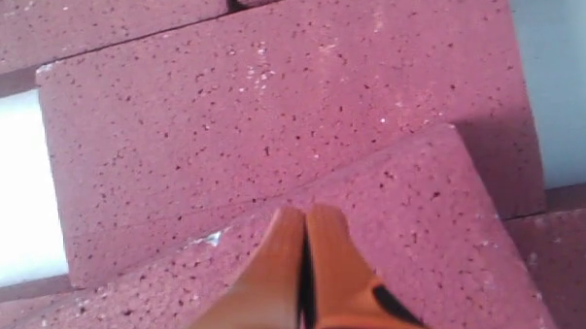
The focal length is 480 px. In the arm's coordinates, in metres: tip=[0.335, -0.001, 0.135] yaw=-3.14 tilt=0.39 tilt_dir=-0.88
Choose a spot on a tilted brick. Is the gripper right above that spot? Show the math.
Tilted brick: pixel (409, 232)
Going straight down, the gripper lands at: (341, 196)
Error right in the picture ~ 0.024 m
Error up in the picture ~ -0.010 m
Picture right, in the arm's axes = (cos(yaw), sin(yaw)) = (cos(-3.14), sin(-3.14)) = (-1.000, -0.002)
Picture up, in the arm's axes = (-sin(yaw), cos(yaw)) = (0.002, -1.000)
Move = error right * picture right + error up * picture up = 0.024 * (-1.000, -0.002) + (-0.010) * (0.002, -1.000) = (-0.024, 0.010) m
Target = tip + move = (0.335, -0.001) + (-0.024, 0.010) = (0.311, 0.009) m
Distance to move = sqrt((-0.024)**2 + 0.010**2) = 0.026 m
Lined up (within 0.02 m)? 0.026 >= 0.02, so no
